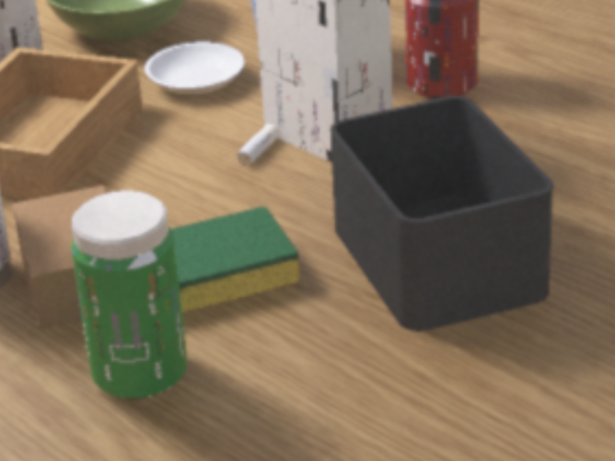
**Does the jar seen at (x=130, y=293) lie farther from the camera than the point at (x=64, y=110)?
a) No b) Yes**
a

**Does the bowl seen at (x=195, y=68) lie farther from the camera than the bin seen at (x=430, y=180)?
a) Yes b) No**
a

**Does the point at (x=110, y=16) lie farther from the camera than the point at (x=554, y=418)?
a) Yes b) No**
a

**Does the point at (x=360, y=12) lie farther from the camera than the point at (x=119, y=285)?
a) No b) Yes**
b

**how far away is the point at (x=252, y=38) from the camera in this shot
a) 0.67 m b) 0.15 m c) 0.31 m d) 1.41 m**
d

